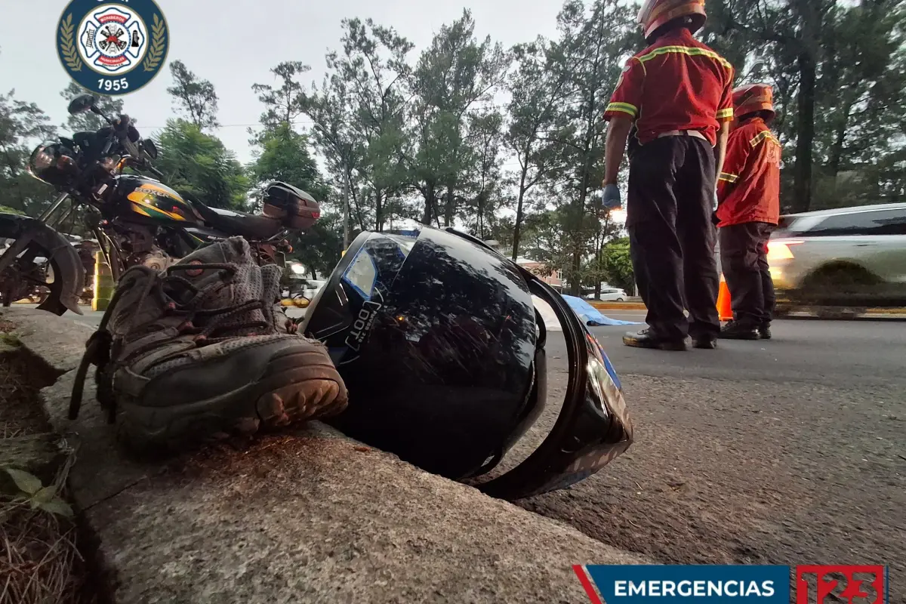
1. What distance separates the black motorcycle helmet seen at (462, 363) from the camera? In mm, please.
466 millimetres or so.
